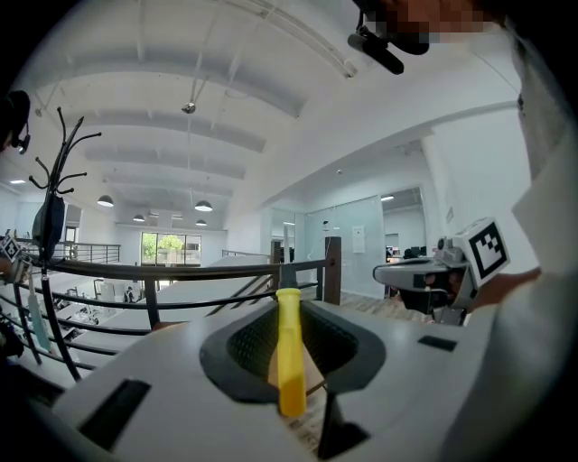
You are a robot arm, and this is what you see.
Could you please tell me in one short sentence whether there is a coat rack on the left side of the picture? Yes, there is a dark coat rack on the left.
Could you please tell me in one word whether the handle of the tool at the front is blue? Yellow.
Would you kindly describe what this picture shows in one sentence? A wide-angle view from a gripper shows a yellow-handled tool held in front of the camera, inside a bright, white-walled building with a dark railing, hanging lamps and a person partly visible at the right.
Depth to the spot at (249, 143), please. Give it in m. Roughly is fine. 3.2 m.
Which of the two, the spot at (209, 146) or the screwdriver @ (289, 346), is further from the camera? The spot at (209, 146).
